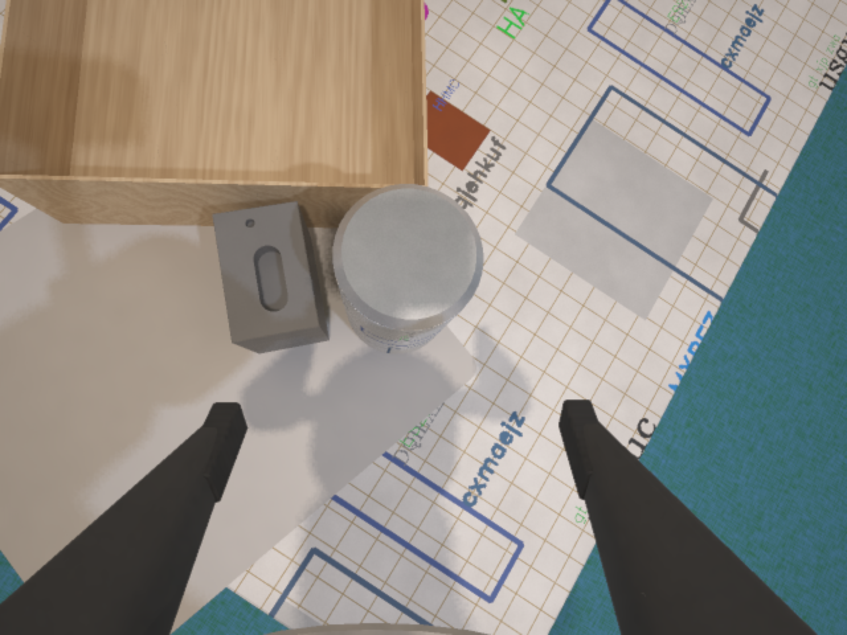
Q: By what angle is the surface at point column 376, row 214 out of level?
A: Around 0 deg.
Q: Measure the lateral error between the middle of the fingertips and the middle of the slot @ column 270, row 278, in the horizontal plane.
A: Around 9 centimetres.
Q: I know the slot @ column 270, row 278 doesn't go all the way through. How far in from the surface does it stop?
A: Around 1 centimetre.
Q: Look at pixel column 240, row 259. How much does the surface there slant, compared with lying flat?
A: Around 0 deg.
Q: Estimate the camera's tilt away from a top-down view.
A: Around 11 deg.
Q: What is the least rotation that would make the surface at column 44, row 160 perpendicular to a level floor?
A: Around 0 deg.
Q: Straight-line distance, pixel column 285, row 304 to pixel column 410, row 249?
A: Around 10 centimetres.
